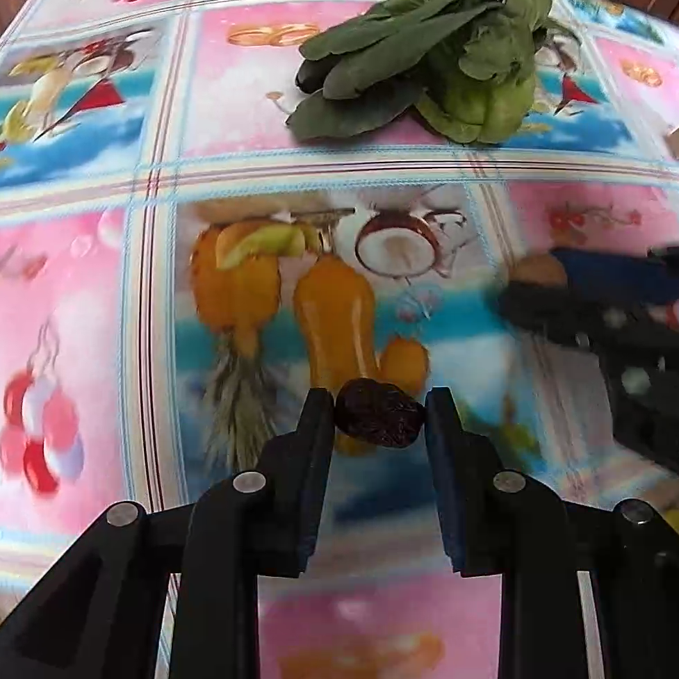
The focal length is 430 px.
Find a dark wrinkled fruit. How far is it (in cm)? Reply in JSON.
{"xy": [373, 412], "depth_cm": 11.4}
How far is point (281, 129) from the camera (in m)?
0.181
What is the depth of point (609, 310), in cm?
10.9
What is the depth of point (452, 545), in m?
0.070
